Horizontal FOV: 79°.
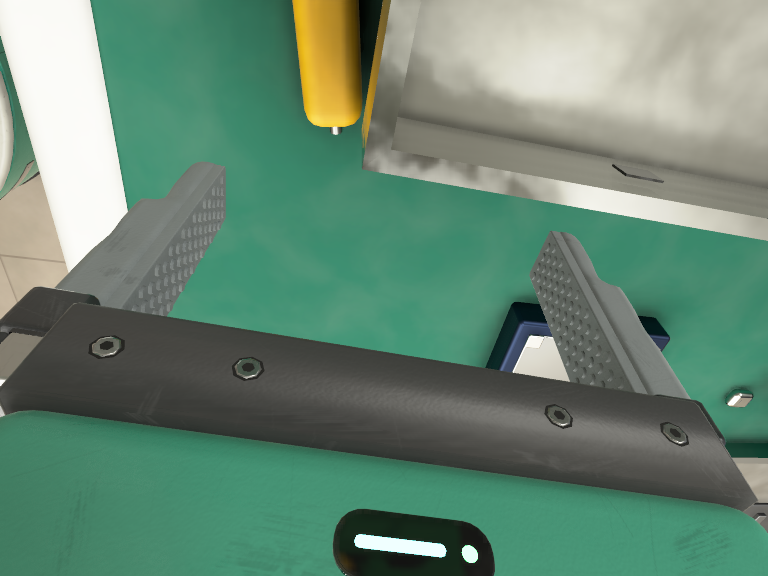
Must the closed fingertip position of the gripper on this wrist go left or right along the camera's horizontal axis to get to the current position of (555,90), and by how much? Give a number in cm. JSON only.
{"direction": "right", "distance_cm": 6.7}

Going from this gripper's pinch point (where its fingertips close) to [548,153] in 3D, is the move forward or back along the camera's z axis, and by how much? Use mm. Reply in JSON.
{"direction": "forward", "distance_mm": 25}

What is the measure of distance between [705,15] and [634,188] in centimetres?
7.3

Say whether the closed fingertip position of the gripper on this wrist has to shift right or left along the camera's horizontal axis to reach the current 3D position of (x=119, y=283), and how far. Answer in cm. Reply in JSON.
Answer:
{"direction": "left", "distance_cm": 5.7}

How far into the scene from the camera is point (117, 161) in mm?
243

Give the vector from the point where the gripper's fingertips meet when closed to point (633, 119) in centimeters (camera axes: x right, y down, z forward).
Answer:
(10.3, -4.8, 3.2)

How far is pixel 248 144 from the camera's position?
23.3 cm

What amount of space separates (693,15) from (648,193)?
72 millimetres

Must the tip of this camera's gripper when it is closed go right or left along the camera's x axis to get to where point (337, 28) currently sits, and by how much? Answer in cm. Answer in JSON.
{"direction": "left", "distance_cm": 2.0}

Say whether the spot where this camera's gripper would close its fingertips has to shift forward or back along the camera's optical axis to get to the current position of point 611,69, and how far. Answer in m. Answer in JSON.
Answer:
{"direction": "forward", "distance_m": 0.021}

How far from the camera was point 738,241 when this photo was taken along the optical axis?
10.86 inches

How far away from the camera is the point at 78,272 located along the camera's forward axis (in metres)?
0.098

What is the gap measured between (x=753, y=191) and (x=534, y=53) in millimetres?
116

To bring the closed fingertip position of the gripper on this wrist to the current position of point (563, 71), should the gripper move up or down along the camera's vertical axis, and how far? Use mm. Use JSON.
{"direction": "up", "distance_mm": 63}

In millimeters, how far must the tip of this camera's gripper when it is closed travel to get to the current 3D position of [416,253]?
113

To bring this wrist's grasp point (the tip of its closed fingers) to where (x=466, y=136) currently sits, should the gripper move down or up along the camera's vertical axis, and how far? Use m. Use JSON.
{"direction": "up", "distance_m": 0.038}

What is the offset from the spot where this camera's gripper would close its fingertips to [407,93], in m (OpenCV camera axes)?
(0.008, -0.055, 0.023)

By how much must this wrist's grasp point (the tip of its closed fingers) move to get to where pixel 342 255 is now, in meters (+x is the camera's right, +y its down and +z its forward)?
(-0.026, 0.003, 0.111)

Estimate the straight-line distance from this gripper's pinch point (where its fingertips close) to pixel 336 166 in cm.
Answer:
9.2

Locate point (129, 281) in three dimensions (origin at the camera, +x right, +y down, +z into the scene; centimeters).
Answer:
(-5.4, -0.1, 10.0)
